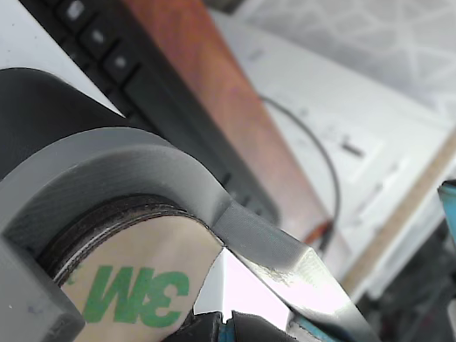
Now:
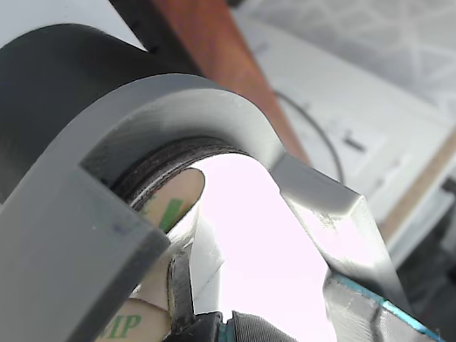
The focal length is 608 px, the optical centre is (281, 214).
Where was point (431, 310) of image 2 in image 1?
[435, 311]
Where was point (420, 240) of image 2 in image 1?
[421, 243]
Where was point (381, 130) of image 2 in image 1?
[378, 134]
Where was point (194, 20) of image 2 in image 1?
[178, 34]
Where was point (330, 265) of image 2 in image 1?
[292, 308]
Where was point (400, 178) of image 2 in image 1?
[399, 182]
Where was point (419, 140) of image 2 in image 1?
[417, 144]
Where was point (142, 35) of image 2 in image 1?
[125, 52]
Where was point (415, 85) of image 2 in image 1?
[412, 88]
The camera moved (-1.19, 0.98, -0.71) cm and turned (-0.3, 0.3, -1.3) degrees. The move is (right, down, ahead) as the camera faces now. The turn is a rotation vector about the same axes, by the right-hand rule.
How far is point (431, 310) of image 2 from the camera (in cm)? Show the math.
Match in image 1: (435, 311)
Lens distortion: too large to triangulate
Estimated depth ≈ 200.3 cm
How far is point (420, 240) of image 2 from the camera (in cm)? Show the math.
Match in image 1: (421, 243)
Lens distortion: too large to triangulate
Estimated depth ≈ 204.4 cm
